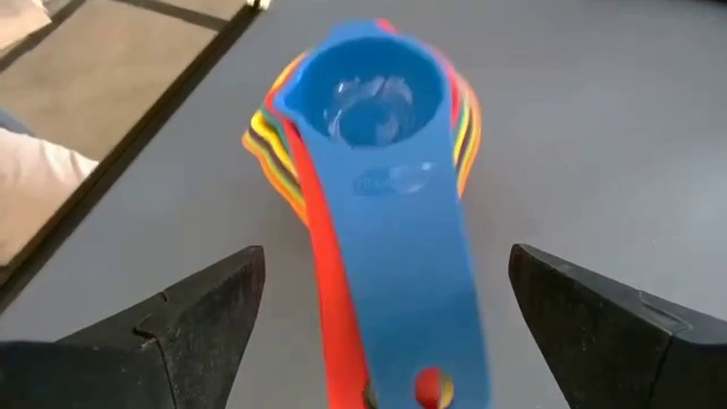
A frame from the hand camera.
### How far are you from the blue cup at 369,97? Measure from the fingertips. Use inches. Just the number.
2.1

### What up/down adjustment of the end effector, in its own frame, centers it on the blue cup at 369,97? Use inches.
up by 1.8

